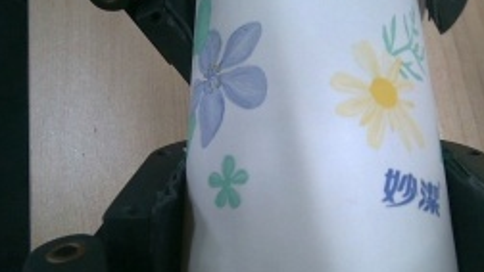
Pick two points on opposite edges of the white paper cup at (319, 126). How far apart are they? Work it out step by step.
True size ≈ 4.6 cm
Opposite edges: (191, 126), (436, 126)
Size in the image = 436 − 191 = 245 px
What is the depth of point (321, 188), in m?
0.07
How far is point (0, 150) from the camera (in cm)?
22.0
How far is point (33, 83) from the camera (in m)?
0.19
